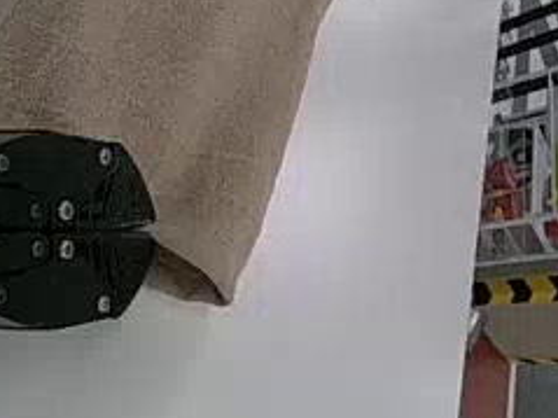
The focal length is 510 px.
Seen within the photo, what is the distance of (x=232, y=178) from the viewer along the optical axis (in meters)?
0.29

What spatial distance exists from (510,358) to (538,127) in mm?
1383

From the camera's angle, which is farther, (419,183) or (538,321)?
(538,321)

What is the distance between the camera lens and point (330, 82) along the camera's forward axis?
0.41 meters

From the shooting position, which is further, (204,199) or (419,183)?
(419,183)

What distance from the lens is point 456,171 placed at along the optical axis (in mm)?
580

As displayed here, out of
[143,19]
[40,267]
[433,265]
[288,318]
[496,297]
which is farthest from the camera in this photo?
[496,297]

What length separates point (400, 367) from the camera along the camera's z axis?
0.42 m

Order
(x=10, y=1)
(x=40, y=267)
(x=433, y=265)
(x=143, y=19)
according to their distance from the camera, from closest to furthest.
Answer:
(x=40, y=267)
(x=10, y=1)
(x=143, y=19)
(x=433, y=265)

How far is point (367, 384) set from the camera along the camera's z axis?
37.7 cm

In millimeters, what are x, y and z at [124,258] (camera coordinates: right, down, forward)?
(-62, 20, 213)

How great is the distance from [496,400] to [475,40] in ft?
8.17

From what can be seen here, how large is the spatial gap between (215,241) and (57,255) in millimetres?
99

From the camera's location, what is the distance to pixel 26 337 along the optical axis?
0.700 feet

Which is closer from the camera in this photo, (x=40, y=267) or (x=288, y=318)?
(x=40, y=267)

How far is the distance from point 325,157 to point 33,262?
0.833 feet

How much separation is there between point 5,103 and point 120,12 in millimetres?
77

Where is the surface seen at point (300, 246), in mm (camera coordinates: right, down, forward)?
(15, 26, 349)

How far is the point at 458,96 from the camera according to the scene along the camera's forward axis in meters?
0.63

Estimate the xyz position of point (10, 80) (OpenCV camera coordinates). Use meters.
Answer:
(-0.108, -0.052, 0.216)

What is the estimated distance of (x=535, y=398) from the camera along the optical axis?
3164mm

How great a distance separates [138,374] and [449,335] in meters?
0.35

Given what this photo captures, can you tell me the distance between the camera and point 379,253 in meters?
0.42
